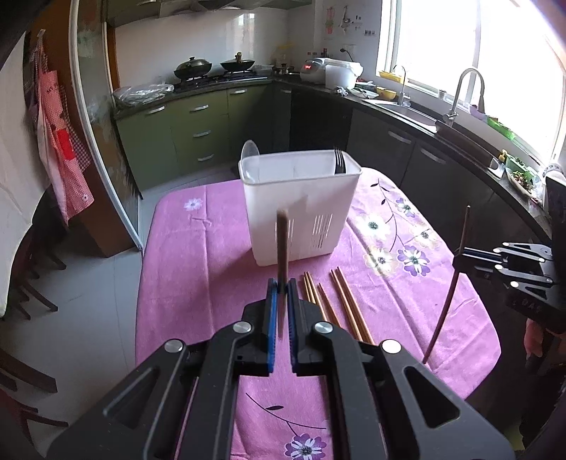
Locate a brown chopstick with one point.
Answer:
(282,248)

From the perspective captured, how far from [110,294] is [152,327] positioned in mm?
1153

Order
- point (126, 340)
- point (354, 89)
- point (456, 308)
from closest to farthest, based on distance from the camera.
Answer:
point (456, 308) → point (126, 340) → point (354, 89)

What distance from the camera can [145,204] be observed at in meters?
1.546

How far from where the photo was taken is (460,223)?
2.224 ft

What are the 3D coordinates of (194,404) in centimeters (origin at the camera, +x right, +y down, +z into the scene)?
(-2.4, 4.9, 4.3)

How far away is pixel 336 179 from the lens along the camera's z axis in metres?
0.237

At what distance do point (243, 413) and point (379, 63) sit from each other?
1924 millimetres

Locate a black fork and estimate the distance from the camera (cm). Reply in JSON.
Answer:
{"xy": [340, 161], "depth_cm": 27.4}

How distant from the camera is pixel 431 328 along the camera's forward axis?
253 millimetres

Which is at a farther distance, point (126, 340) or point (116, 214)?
point (116, 214)

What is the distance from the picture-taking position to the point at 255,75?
62.25 inches

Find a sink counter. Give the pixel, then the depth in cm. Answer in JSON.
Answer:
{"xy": [425, 117], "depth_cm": 95.0}

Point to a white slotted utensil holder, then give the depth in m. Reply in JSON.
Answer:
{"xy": [301, 205], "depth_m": 0.256}

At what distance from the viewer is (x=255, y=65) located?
172.2cm

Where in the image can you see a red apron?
[60,142]

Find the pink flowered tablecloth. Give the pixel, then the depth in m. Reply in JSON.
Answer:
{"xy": [212, 255], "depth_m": 0.348}

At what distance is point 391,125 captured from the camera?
0.815 m

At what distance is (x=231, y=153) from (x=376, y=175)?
4.992 ft

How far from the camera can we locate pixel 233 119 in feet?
5.139

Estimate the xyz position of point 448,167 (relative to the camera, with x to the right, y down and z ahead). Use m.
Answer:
(0.668, -0.255, 0.648)

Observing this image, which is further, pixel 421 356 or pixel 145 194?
pixel 145 194

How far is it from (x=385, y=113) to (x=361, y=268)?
33.56 inches
